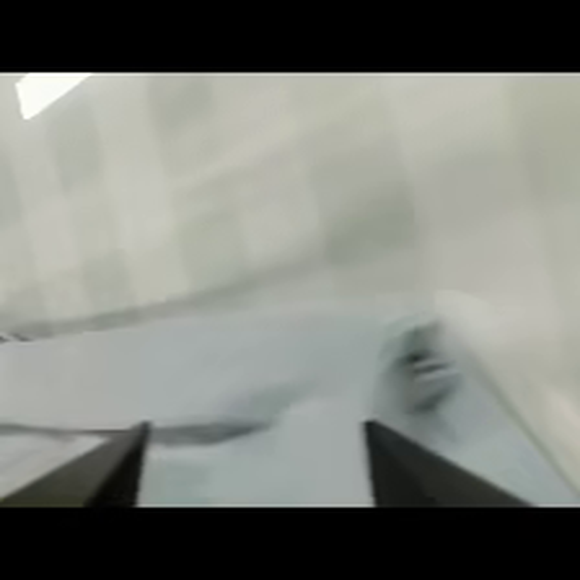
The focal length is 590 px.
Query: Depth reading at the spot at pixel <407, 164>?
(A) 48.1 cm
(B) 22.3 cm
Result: B
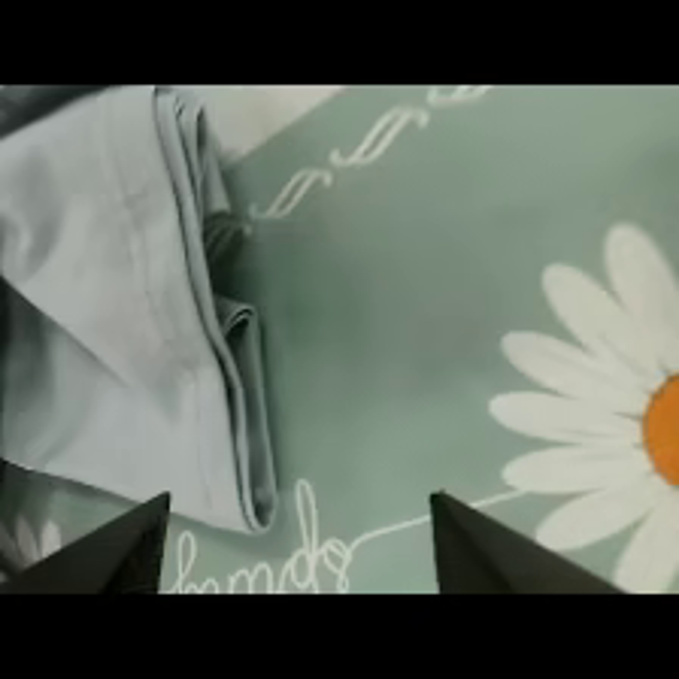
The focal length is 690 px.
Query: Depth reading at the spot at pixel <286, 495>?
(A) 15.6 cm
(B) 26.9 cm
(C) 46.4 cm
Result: B
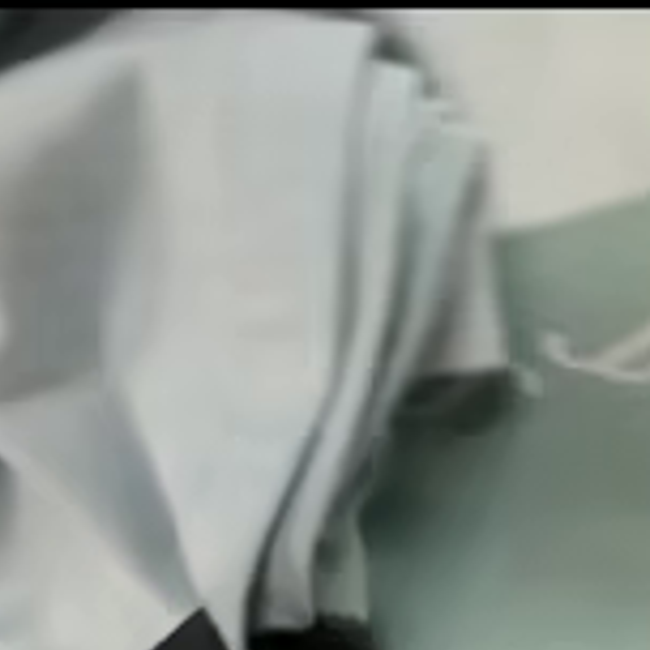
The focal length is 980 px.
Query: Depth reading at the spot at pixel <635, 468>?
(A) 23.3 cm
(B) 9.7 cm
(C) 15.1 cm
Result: C
